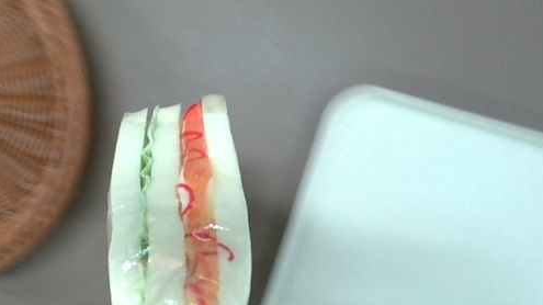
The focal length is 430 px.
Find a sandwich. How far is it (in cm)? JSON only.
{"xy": [178, 274], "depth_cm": 13.9}
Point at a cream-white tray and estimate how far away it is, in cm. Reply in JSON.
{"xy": [416, 274], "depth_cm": 35.6}
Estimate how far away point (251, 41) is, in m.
0.336
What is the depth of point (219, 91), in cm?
34.6
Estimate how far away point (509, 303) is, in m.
0.351
